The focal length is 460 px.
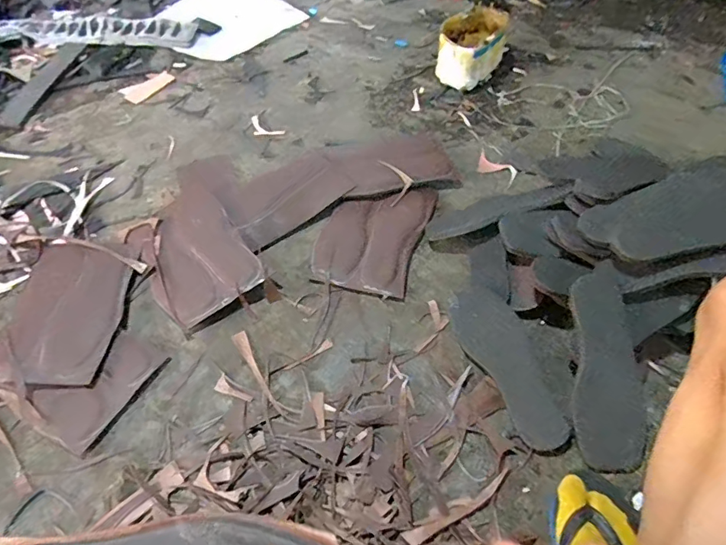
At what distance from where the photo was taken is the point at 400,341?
29.78 inches

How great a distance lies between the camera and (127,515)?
0.594 meters

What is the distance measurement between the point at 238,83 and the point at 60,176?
0.481 m

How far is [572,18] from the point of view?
1.386m

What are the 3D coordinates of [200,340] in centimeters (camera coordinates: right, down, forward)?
(-26.6, 11.2, 75.7)

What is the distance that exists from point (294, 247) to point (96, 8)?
3.673 feet

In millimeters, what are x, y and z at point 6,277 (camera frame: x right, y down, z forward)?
(-647, 9, 834)

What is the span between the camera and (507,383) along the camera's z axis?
2.287 ft

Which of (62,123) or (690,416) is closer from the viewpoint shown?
(690,416)

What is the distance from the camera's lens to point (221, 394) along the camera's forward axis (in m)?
0.702

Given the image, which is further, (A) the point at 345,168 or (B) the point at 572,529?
(A) the point at 345,168

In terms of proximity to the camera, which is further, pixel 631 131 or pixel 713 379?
pixel 631 131

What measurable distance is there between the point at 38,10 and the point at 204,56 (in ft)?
1.889

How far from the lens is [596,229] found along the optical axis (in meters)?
0.709

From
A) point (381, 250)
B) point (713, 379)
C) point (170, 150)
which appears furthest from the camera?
point (170, 150)

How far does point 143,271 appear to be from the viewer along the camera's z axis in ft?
2.731

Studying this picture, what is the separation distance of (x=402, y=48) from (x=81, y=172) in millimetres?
880

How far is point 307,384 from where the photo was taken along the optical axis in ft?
2.335

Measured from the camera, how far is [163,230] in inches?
34.45

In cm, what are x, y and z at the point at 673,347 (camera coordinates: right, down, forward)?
(47.1, 11.4, 70.8)

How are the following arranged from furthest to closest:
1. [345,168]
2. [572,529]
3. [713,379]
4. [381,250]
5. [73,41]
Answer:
[73,41] > [345,168] > [381,250] > [572,529] > [713,379]

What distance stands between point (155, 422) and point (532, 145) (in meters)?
0.924

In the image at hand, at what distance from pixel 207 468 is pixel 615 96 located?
1.220 meters
